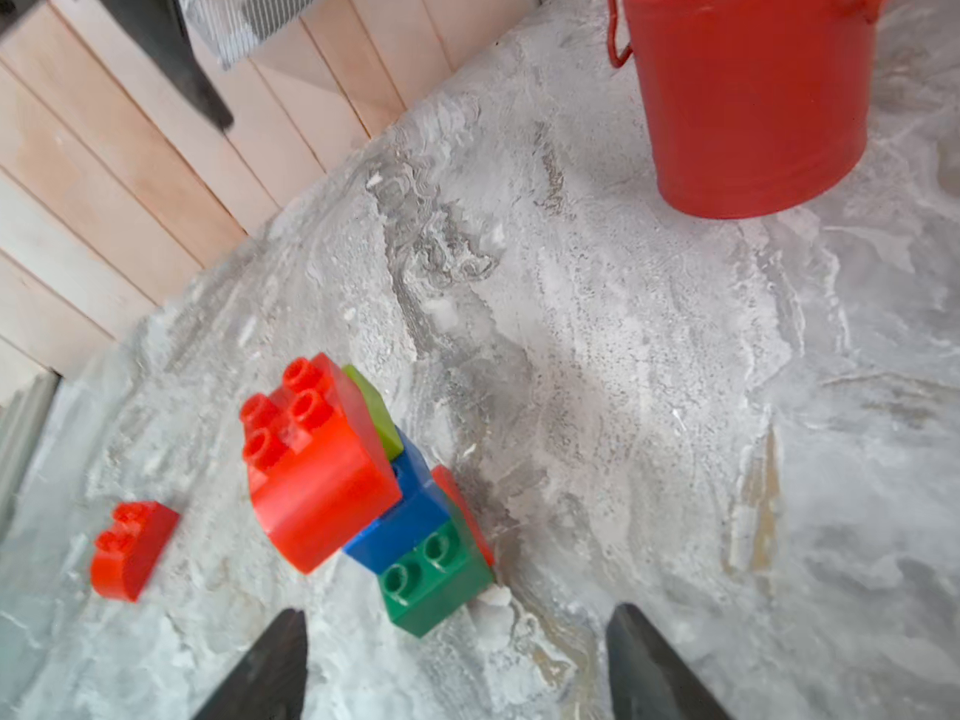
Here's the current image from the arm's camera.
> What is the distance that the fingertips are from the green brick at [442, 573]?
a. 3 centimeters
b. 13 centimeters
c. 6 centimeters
c
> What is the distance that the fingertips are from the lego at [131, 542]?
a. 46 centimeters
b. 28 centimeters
b
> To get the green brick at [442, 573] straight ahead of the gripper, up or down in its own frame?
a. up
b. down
b
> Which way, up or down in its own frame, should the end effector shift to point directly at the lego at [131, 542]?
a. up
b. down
b
